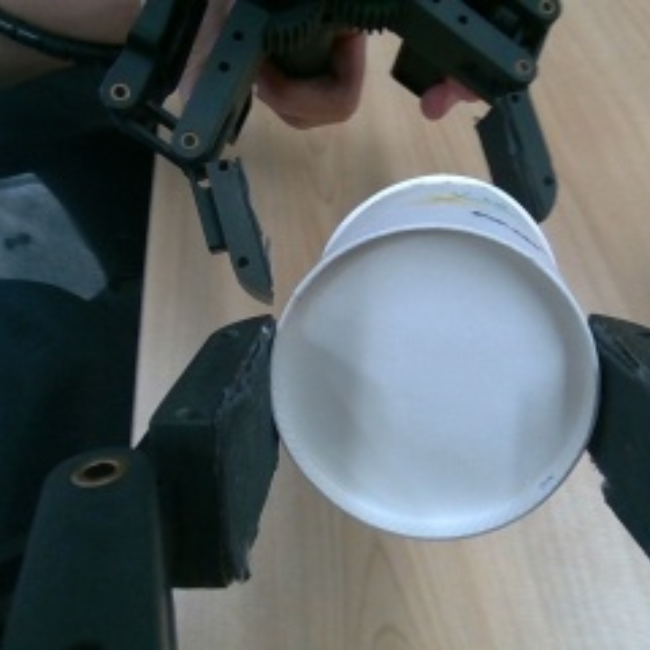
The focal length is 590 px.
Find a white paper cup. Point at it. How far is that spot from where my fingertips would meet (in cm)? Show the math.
Where the fingertips would meet: pixel (424, 358), depth ≈ 11.2 cm
White paper cup: pixel (437, 358), depth ≈ 8.8 cm
Ahead = object depth − fingertip depth = 8.8 − 11.2 = -2.4 cm
Right of the fingertips ≈ 0.0 cm
Down from the fingertips ≈ -0.1 cm
Total distance = √(ahead² + right² + down²) = √((-2.4)² + 0.0² + (-0.1)²) = 2.4 cm
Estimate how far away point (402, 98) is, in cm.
36.5
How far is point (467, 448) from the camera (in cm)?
9.0
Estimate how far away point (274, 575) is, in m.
0.22
